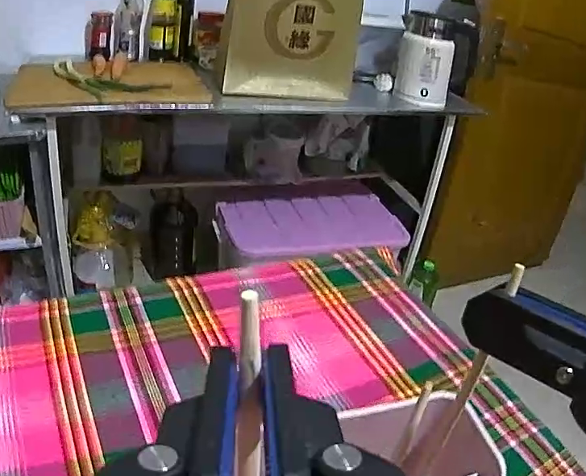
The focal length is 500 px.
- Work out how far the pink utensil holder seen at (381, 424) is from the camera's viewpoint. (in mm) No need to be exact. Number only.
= 251
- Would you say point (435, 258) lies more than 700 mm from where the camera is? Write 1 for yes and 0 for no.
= 1
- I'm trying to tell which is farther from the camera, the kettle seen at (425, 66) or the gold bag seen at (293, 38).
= kettle
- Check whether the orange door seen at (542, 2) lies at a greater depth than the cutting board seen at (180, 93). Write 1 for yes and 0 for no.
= 1
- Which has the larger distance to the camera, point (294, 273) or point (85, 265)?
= point (85, 265)
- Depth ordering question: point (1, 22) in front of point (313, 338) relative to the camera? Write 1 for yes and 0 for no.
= 0
